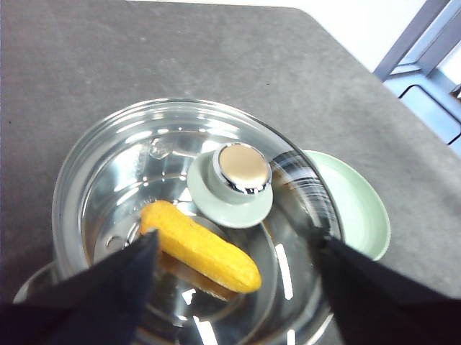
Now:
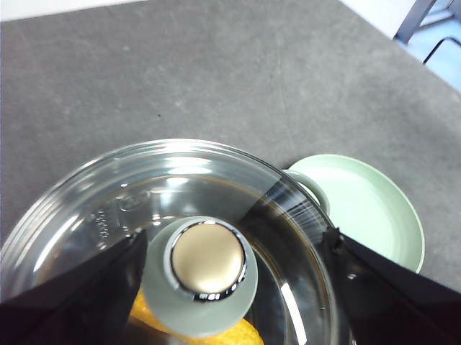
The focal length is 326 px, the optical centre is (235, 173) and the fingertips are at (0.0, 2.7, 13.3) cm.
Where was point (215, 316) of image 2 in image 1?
[237, 214]
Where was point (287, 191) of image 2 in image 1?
[295, 163]
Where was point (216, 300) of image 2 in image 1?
[244, 194]
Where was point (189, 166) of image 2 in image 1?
[214, 127]
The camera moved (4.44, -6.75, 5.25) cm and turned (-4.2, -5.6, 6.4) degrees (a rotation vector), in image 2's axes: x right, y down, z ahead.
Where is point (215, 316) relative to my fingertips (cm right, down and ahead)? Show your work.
Same point in image 1: (237, 214)
Lens distortion: small
Without the rotation = (237, 214) rotated by (4.2, 5.6, -6.4) degrees = (272, 188)
Parallax in y = 188 - 316 = -128 px
Pixels from centre = 188 - 173 = 15 px
Depth = (focal length * move down - pixels from centre * move ahead) / parallax = (326 * (-6.75) - 15 * 5.25) / (-128) = (-2200.5 - 78.75) / (-128) = -2279.25 / (-128) = 17.8 cm
Right of the camera = (x - centre x) * depth / focal length = (215 - 235) * 17.8 / 326 = -1.1 cm
Down from the camera = (y - centre y) * depth / focal length = (316 - 173) * 17.8 / 326 = 7.8 cm
Offset = (right, down, depth) - fingertips = (-1.1, 7.8, 17.8) - (0.0, 2.7, 13.3) = (-1.1, 5.1, 4.5) cm
Between the fingers? no
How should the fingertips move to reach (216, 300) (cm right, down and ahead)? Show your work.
Same point in image 1: (244, 194)
Lens distortion: small
Without the rotation = (244, 194) rotated by (4.2, 5.6, -6.4) degrees = (277, 167)
Parallax in y = 167 - 300 = -133 px
Pixels from centre = 167 - 173 = -6 px
Depth = (focal length * move down - pixels from centre * move ahead) / parallax = (326 * (-6.75) - (-6) * 5.25) / (-133) = (-2200.5 - (-31.5)) / (-133) = -2169 / (-133) = 16.3 cm
Right of the camera = (x - centre x) * depth / focal length = (216 - 235) * 16.3 / 326 = -0.9 cm
Down from the camera = (y - centre y) * depth / focal length = (300 - 173) * 16.3 / 326 = 6.3 cm
Offset = (right, down, depth) - fingertips = (-0.9, 6.3, 16.3) - (0.0, 2.7, 13.3) = (-0.9, 3.6, 3.0) cm
Between the fingers? no
